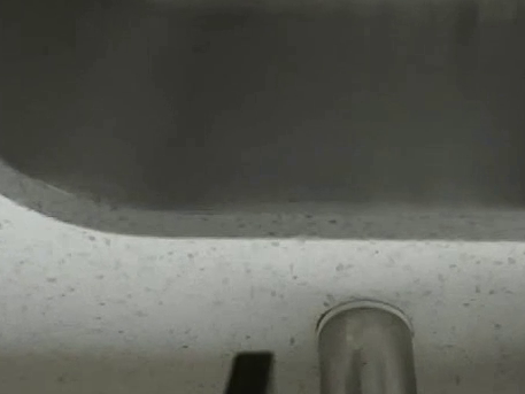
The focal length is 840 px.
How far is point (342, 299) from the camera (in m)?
0.38
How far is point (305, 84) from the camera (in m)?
0.45
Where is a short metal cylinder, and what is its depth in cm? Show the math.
Location: (365, 344)
Endpoints: (320, 392), (415, 384)
Size in pixels = √((415 − 320)² + (392 − 384)²) = 95 px
Real size ≈ 4.1 cm
Distance = focal length × real size ÷ size in pixels = 840 × 4.1 ÷ 95 = 36.3 cm
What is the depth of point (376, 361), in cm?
36.6
